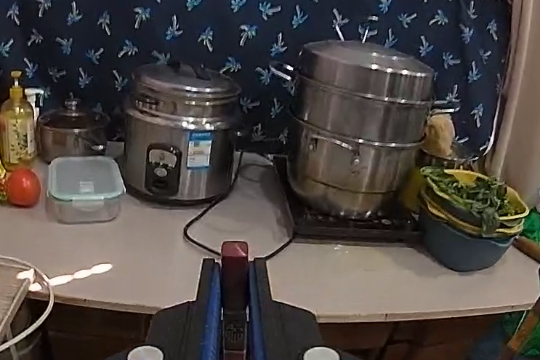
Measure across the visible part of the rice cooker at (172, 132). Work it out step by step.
Actual span ≈ 22.5 cm
Edges: (125, 126), (235, 140)
Apparent span = √((235 - 125)² + (140 - 126)²) = 111 px
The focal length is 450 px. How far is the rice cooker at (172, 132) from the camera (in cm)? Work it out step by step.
Distance = focal length · actual span / apparent span = 450 · 22.5 / 111 = 91.2 cm
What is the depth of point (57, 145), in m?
0.99
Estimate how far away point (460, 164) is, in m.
0.97
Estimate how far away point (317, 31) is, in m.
1.08
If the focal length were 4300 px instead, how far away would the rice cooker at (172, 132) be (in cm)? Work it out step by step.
Distance = focal length · actual span / apparent span = 4300 · 22.5 / 111 = 871.6 cm
